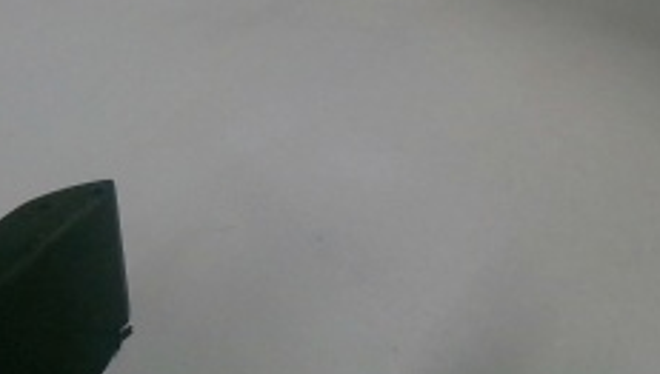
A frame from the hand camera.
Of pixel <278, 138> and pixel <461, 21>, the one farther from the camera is pixel <461, 21>.
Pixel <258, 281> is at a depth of 17 cm.
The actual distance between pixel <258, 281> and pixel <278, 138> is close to 6 cm.
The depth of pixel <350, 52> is 25 cm.
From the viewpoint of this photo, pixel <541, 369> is 16 cm away.
